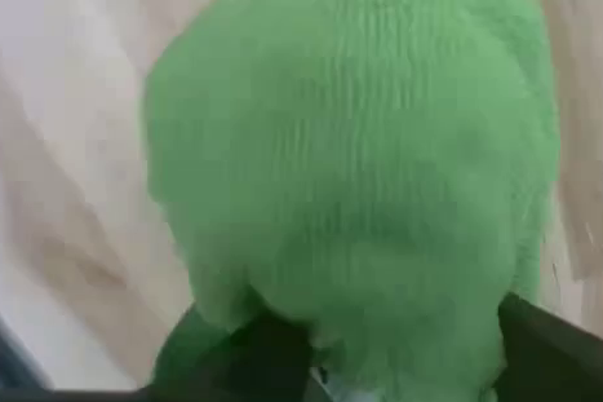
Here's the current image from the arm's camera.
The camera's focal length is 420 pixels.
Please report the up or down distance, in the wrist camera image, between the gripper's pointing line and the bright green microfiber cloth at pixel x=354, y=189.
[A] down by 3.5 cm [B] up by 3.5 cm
[B]
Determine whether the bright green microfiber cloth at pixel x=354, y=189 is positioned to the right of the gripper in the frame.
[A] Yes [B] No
[B]
